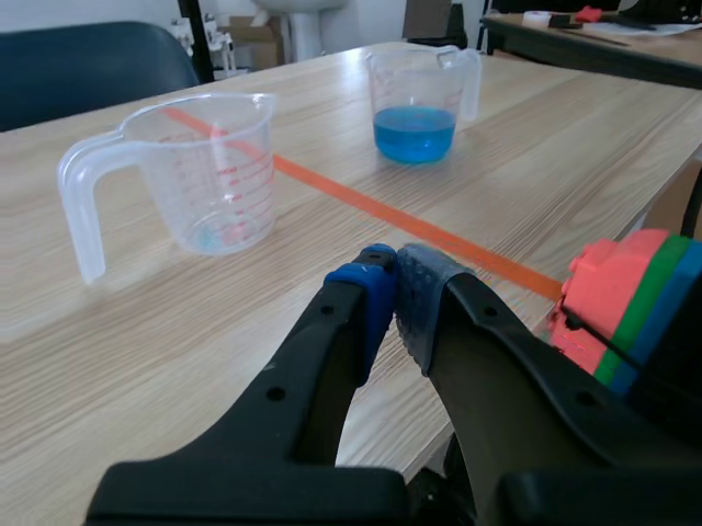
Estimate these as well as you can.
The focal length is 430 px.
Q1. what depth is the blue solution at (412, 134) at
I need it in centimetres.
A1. About 39 cm

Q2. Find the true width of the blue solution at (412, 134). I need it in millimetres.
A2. About 51 mm

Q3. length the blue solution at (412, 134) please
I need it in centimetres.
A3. About 7 cm

